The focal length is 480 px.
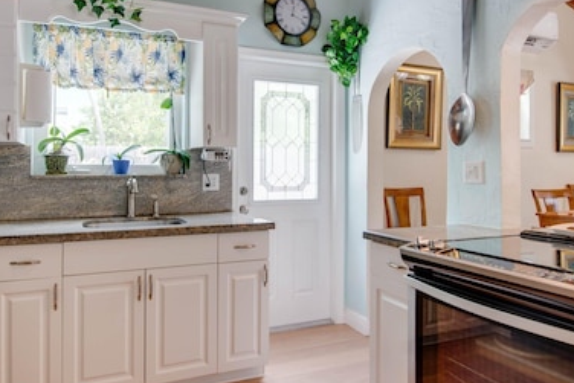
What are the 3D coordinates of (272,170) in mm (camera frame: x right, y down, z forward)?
(-111, -160, 3523)

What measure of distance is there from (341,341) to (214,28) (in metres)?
2.25

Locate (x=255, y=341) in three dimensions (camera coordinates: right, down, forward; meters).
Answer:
(-0.18, 0.84, 2.67)

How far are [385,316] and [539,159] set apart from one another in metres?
3.42

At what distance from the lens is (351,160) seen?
3.62 m

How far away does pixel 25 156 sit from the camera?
2.65m

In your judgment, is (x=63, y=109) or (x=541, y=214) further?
(x=541, y=214)

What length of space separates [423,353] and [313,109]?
2243 millimetres

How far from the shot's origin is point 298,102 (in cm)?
361

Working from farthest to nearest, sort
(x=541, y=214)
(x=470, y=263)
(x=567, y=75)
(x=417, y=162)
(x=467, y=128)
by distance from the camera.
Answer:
(x=567, y=75), (x=417, y=162), (x=541, y=214), (x=467, y=128), (x=470, y=263)

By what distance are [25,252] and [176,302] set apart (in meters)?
0.76

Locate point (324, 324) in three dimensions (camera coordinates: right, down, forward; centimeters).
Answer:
(29, 103, 371)

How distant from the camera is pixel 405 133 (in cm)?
404

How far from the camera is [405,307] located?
2056mm

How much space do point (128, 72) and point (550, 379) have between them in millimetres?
2604

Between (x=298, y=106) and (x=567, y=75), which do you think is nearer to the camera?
(x=298, y=106)

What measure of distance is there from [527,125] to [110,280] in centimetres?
413

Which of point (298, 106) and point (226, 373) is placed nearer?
point (226, 373)

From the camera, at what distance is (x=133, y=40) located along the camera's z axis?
2.87m

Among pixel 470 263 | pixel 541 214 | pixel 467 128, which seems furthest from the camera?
pixel 541 214

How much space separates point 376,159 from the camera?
3.45 metres

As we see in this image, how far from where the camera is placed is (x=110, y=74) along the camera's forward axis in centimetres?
283

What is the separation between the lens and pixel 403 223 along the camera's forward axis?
3.72 m
